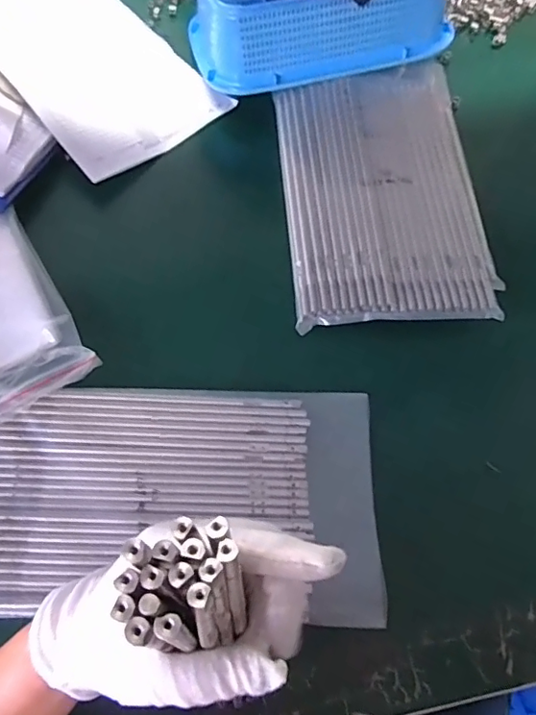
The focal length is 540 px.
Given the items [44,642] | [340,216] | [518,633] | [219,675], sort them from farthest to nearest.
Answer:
1. [340,216]
2. [518,633]
3. [44,642]
4. [219,675]

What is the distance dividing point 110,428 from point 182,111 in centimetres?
39.1

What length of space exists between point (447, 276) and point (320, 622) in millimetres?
321

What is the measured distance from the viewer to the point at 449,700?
1.180ft

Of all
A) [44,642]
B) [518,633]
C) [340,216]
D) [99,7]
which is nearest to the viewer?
[44,642]

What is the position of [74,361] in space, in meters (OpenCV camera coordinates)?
(-0.164, 0.005, 0.447)

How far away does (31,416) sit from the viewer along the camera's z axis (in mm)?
432

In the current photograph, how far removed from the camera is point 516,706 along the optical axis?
0.804 m

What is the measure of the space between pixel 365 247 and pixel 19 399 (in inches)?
13.14

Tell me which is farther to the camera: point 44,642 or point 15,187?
point 15,187

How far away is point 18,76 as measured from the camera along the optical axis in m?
0.575

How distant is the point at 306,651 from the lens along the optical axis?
14.56 inches

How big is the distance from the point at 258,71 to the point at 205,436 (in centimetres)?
40.1

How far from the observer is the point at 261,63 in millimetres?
595

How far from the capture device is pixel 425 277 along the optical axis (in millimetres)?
504

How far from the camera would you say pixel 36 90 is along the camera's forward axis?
575mm

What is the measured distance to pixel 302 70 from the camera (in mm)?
608

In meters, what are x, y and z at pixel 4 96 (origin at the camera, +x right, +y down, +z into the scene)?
(-0.277, -0.269, 0.579)

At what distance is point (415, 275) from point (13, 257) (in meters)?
0.376

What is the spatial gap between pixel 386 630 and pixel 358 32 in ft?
1.901

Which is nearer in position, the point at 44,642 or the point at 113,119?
the point at 44,642

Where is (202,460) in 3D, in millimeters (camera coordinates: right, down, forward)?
(-54, 86, 429)

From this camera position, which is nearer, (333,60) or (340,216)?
(340,216)
